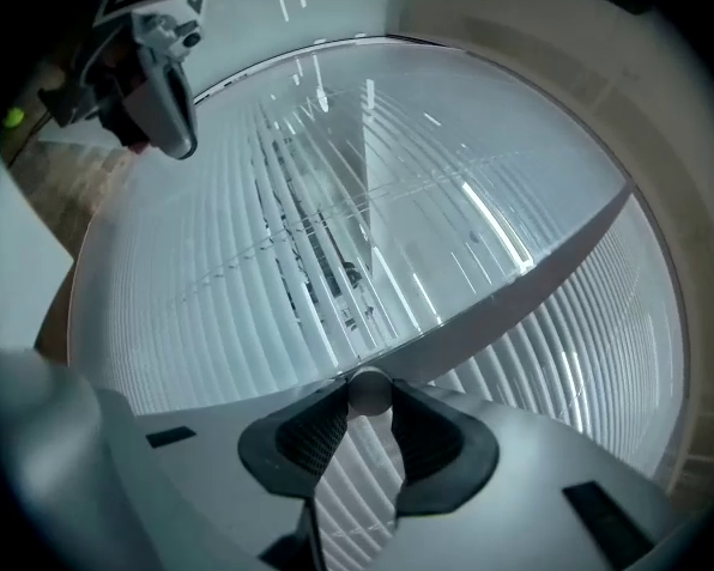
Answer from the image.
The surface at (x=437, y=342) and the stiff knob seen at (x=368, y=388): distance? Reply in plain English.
Between the surface at (x=437, y=342) and the stiff knob seen at (x=368, y=388), the distance is 6.7cm.
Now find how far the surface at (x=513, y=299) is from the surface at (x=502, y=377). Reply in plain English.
The distance separating the surface at (x=502, y=377) and the surface at (x=513, y=299) is roughly 7.2cm.
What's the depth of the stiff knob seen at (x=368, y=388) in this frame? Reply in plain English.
Relative to the camera, the stiff knob seen at (x=368, y=388) sits at a depth of 10.7cm.
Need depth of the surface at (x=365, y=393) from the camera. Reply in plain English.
The camera is separated from the surface at (x=365, y=393) by 10.7cm.
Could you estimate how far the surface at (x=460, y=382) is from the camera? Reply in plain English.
From where the picture was taken, the surface at (x=460, y=382) is about 12.5cm away.
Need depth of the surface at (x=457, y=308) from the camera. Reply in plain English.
The range from the camera to the surface at (x=457, y=308) is 14.6cm.
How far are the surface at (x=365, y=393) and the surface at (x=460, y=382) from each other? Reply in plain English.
distance from the surface at (x=365, y=393) to the surface at (x=460, y=382) is roughly 8.2cm
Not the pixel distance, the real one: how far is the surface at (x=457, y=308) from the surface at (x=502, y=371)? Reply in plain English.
The distance separating the surface at (x=457, y=308) and the surface at (x=502, y=371) is roughly 7.3cm.
